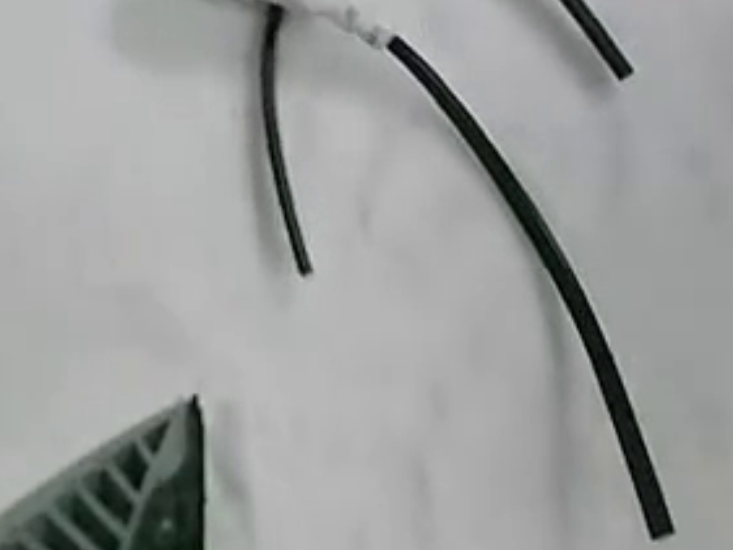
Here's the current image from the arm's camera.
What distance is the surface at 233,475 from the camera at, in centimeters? 27.4 centimeters
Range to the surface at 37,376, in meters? 0.277 meters
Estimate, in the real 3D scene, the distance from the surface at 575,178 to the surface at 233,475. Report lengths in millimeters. 106 millimeters
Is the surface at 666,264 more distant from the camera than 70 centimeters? No
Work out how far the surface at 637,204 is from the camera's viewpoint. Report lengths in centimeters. 27.8 centimeters
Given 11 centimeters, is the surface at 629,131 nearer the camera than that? No
